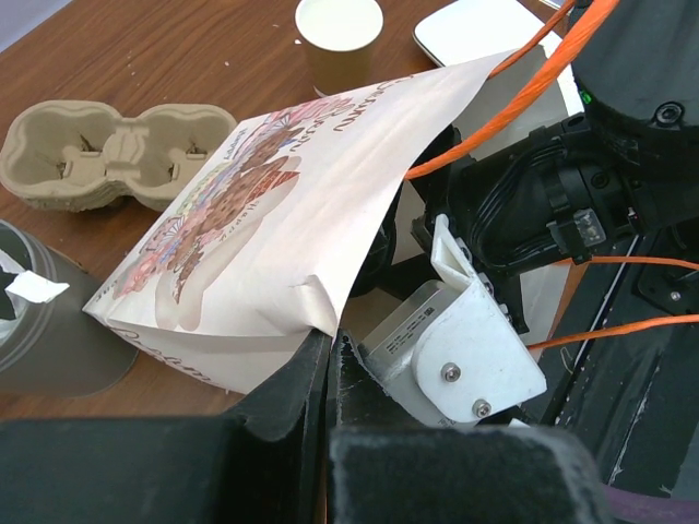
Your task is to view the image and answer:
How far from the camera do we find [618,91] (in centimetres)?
9.8

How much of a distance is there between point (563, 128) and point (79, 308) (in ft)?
1.052

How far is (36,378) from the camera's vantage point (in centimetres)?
29.2

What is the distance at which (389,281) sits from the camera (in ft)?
0.948

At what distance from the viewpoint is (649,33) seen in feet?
0.313

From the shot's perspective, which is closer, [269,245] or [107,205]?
[269,245]

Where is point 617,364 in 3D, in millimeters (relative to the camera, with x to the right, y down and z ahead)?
(258, 97, 416)

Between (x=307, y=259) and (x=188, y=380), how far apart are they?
30.9cm

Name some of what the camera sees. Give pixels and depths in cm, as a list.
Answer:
- grey tumbler [44, 317]: 26.4 cm

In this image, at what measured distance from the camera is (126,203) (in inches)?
17.56

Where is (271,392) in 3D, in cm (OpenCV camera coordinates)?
(-1.8, 2.7, 8.9)

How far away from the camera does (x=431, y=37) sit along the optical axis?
513 mm

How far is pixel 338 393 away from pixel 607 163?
0.134 meters

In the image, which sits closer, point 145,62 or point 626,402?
point 626,402

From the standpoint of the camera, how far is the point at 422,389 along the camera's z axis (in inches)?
4.97

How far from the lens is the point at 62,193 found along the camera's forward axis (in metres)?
0.375

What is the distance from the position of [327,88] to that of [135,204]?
246 mm

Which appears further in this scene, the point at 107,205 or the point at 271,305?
the point at 107,205
